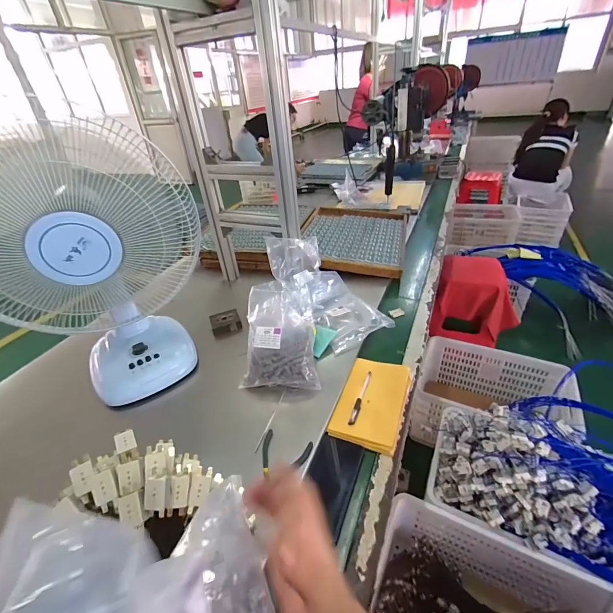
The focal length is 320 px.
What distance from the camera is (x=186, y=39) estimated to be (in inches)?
30.35

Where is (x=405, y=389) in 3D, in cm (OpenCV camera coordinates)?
(21.3, 17.8, 69.7)

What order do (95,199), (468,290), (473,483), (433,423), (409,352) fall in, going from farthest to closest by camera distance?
(468,290)
(433,423)
(473,483)
(409,352)
(95,199)

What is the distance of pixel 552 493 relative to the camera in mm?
856

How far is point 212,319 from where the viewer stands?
0.937 metres

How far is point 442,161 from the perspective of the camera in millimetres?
2154

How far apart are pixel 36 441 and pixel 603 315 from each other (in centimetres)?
276.2

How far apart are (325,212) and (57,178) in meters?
1.082

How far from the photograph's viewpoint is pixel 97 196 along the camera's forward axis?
0.658 m

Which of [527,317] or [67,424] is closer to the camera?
[67,424]

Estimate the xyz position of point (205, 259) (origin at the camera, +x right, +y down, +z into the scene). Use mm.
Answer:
(-389, -181, 1249)

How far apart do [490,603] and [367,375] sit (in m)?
0.910

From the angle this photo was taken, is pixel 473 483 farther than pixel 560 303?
No

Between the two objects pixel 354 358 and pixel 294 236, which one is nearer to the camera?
pixel 354 358

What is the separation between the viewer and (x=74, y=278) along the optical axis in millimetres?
569

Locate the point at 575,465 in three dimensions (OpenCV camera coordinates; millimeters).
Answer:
(749, 441, 903)

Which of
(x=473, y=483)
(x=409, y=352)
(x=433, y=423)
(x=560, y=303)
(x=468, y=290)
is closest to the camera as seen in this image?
(x=409, y=352)

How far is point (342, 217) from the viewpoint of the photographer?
142.8cm

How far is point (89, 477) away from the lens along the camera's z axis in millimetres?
446

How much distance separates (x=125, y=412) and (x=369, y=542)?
57.9 centimetres

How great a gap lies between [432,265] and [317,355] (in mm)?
616

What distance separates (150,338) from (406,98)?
82.99 inches

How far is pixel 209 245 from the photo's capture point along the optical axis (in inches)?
49.93
